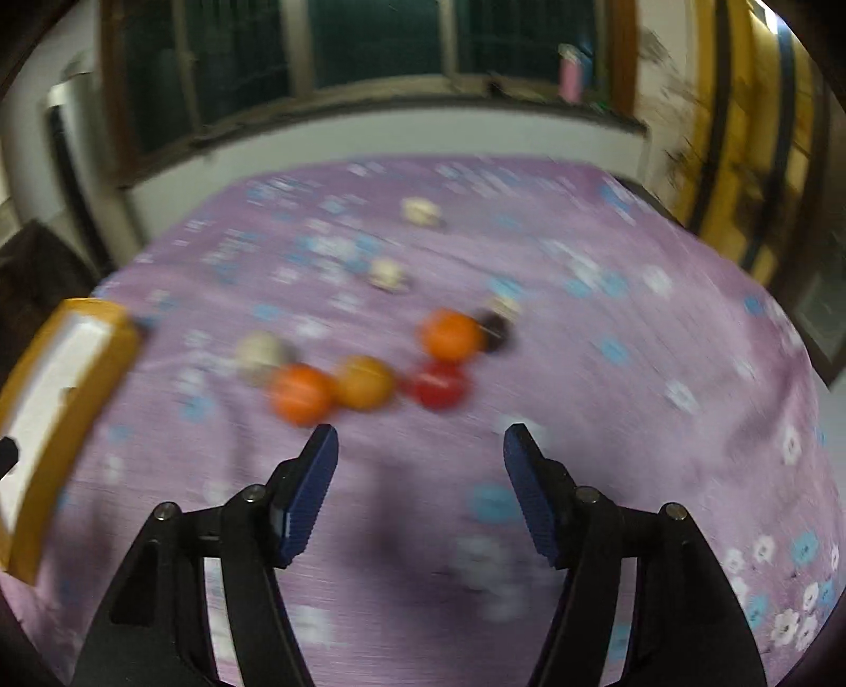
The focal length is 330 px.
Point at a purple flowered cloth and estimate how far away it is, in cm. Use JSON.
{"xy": [653, 370], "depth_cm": 17.4}
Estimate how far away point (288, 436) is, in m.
0.165
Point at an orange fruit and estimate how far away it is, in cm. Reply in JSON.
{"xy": [301, 390], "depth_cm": 15.7}
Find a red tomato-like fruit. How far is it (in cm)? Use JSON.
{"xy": [442, 384], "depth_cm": 16.1}
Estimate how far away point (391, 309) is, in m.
0.231
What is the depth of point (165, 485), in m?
0.140
